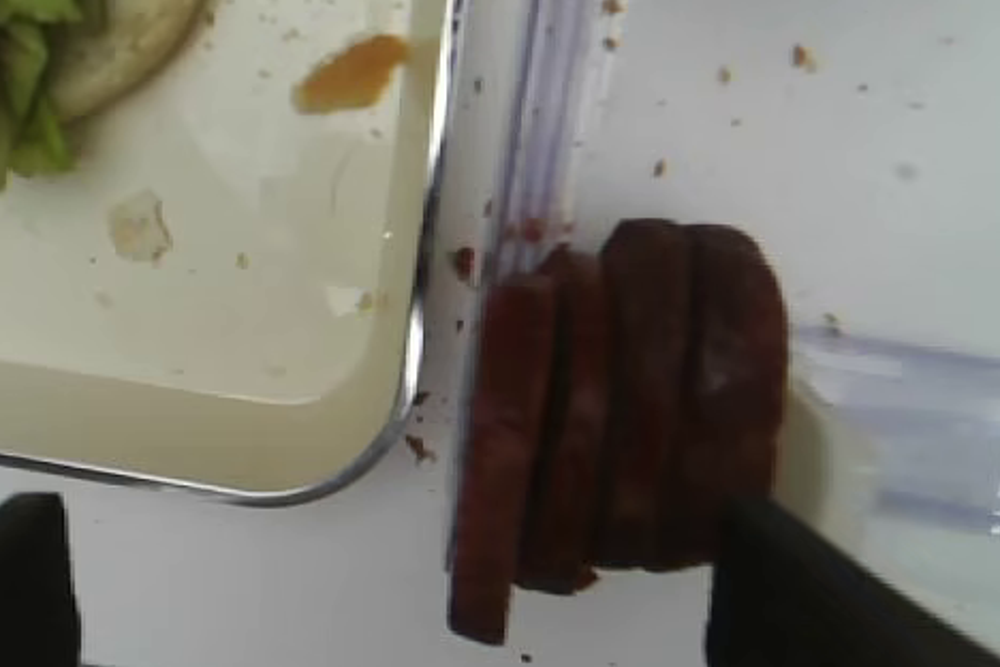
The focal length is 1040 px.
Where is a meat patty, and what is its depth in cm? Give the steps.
Position in the image: (509, 375)
Opposite edges: (475, 639), (527, 275)
Span in the image = sqrt((527 - 475)**2 + (639 - 275)**2) = 368 px
Real span ~ 5.4 cm
Depth = focal length * real span / span in the image = 1040 * 5.4 / 368 = 15.3 cm
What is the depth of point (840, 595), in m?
0.093
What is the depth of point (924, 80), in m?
0.186
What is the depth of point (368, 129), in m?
0.196
